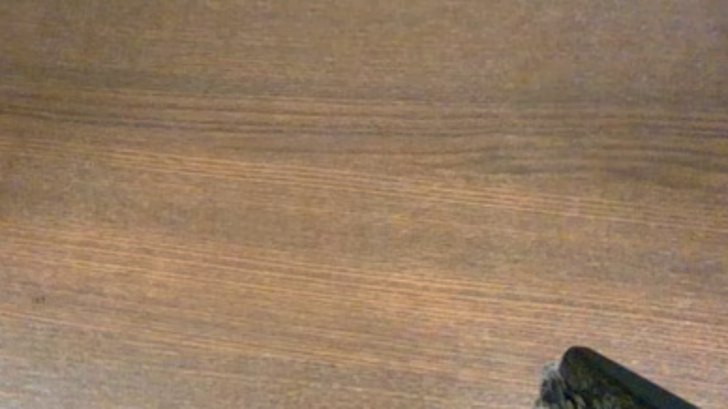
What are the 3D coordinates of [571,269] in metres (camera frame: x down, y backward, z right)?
(0.030, -0.311, 0.097)

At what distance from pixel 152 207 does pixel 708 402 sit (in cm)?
27.3

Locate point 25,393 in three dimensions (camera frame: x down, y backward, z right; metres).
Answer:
(0.092, -0.281, -0.164)

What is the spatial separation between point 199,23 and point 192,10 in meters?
0.011

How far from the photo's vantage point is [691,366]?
0.989ft

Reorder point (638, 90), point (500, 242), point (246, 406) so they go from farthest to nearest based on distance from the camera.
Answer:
point (638, 90) > point (500, 242) > point (246, 406)

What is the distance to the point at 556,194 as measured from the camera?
1.053ft

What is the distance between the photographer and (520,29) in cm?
34.7

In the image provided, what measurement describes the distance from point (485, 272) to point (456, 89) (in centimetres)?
9.9

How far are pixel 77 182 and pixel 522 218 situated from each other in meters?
0.232

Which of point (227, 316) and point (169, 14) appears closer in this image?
point (227, 316)

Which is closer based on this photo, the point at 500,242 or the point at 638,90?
the point at 500,242

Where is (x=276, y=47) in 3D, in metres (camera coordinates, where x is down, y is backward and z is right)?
(-0.089, -0.338, -0.050)

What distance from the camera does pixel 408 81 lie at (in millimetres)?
335

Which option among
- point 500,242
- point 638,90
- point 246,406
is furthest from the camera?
point 638,90

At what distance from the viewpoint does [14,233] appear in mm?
302

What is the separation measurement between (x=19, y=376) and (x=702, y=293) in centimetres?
32.8

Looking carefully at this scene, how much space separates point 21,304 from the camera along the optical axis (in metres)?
0.292

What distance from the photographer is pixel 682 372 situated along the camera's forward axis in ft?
0.985

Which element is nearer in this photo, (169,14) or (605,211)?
(605,211)

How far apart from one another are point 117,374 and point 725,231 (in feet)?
0.984

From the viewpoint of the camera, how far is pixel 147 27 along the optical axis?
13.35 inches

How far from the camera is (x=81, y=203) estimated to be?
12.14 inches
